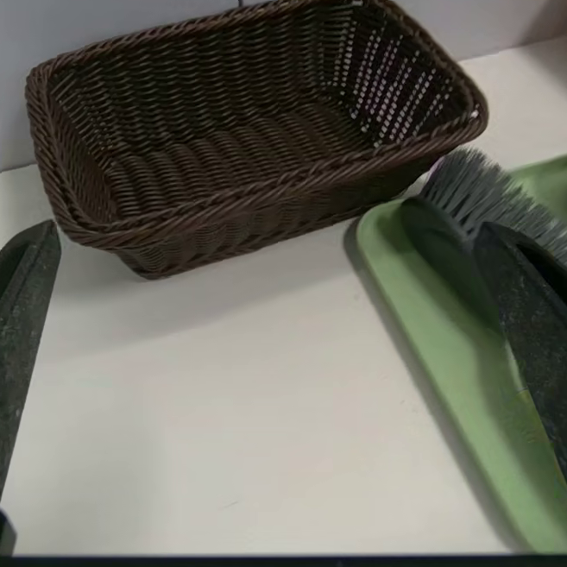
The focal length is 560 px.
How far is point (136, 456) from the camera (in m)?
0.347
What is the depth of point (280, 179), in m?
0.341
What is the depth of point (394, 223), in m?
0.434
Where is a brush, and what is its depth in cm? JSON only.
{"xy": [469, 194], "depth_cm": 38.5}
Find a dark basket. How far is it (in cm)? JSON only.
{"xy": [247, 121], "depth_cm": 51.5}
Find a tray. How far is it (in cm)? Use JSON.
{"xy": [466, 361], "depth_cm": 36.3}
